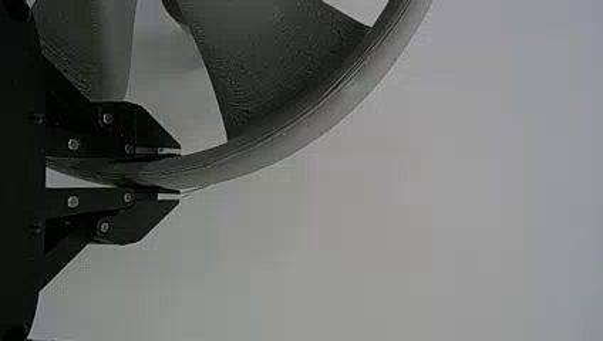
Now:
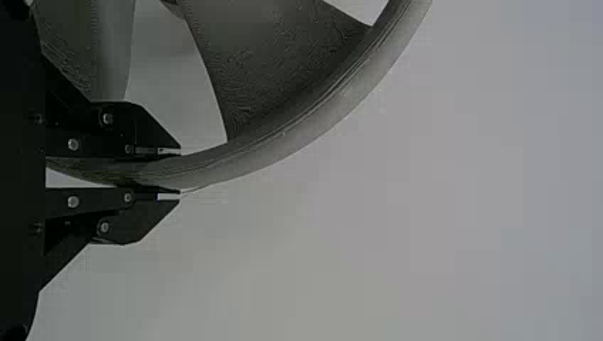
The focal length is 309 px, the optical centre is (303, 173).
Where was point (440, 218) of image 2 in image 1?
[428, 207]
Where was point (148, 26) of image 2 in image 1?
[163, 43]
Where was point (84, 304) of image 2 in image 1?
[109, 297]
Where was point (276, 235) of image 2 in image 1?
[284, 227]
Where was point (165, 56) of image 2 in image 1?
[179, 69]
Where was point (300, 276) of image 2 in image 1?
[307, 263]
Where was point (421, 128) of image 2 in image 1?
[410, 129]
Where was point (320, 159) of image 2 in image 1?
[322, 158]
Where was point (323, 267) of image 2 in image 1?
[327, 255]
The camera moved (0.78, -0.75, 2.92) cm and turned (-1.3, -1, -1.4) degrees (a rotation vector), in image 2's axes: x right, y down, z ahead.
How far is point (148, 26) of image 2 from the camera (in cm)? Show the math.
In image 1: (163, 43)
Lens distortion: small
Without the rotation = (163, 43) rotated by (1.3, 1, 1.4) degrees = (171, 32)
Shift in x = 171 - 148 = 23 px
Pixels from centre = 171 - 303 = -132 px
Depth = (focal length * move right - pixels from centre * move ahead) / shift = (309 * 0.78 - (-132) * 2.92) / 23 = (241.02 - (-385.44)) / 23 = 626.46 / 23 = 27.2 cm
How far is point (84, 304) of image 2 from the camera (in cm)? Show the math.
In image 1: (109, 297)
Lens distortion: small
Without the rotation = (109, 297) rotated by (1.3, 1, 1.4) degrees = (115, 283)
Shift in x = 115 - 84 = 31 px
Pixels from centre = 115 - 303 = -188 px
Depth = (focal length * move right - pixels from centre * move ahead) / shift = (309 * 0.78 - (-188) * 2.92) / 31 = (241.02 - (-548.96)) / 31 = 789.98 / 31 = 25.5 cm
